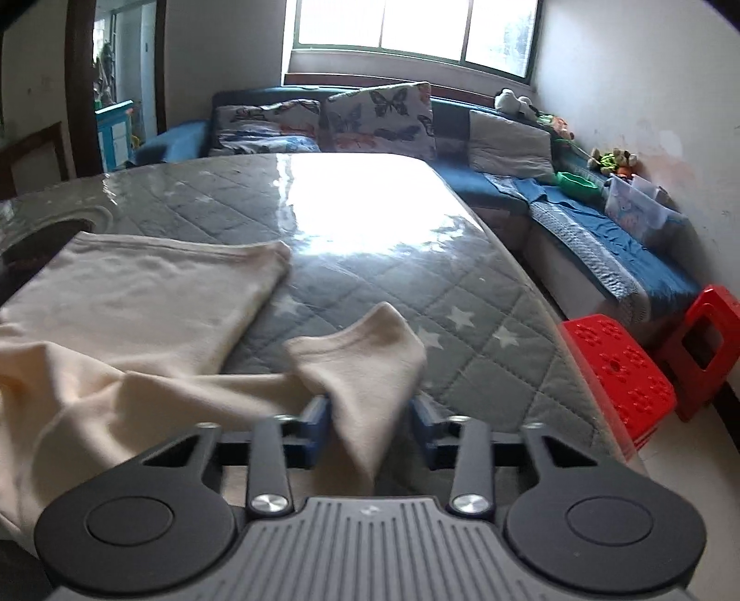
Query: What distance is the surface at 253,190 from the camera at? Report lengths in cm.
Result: about 41.0 centimetres
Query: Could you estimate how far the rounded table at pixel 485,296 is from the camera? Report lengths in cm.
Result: about 27.8 centimetres
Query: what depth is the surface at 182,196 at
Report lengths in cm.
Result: about 39.2 centimetres
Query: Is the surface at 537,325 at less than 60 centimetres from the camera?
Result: yes
